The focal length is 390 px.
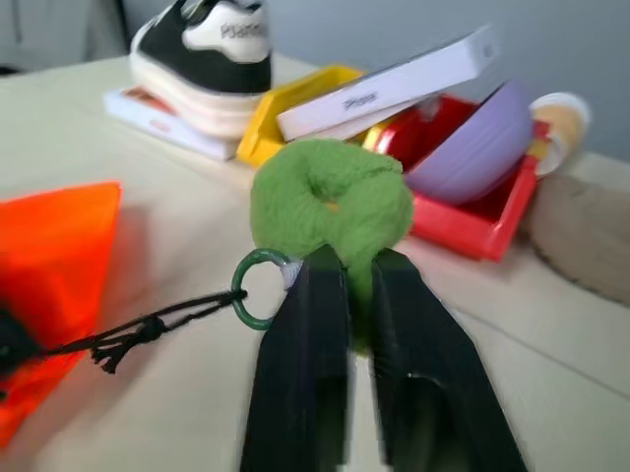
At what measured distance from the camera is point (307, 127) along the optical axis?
35.3cm

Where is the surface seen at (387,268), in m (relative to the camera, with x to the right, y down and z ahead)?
(0.016, 0.007, 0.081)

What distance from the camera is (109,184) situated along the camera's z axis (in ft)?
0.97

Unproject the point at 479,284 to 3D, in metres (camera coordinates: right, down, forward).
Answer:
(0.125, 0.037, 0.286)

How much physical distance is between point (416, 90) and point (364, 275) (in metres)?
0.26

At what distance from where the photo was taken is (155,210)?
1.078ft

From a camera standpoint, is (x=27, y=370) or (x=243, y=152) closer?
(x=27, y=370)

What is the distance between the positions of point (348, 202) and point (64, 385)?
0.641 feet

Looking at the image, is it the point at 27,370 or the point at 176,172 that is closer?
the point at 27,370

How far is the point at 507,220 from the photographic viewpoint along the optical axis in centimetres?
28.3

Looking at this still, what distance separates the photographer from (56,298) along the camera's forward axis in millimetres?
211

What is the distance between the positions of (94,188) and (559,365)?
339 mm

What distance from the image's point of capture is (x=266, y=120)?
1.192 feet

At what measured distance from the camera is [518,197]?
0.29 metres

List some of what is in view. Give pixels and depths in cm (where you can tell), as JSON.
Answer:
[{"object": "small green ring", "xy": [253, 288]}, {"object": "fuzzy green disc", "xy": [329, 202], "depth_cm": 10.9}]

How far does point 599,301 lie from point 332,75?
347 millimetres

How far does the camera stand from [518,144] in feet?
0.99

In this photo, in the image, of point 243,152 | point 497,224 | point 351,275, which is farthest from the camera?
point 243,152
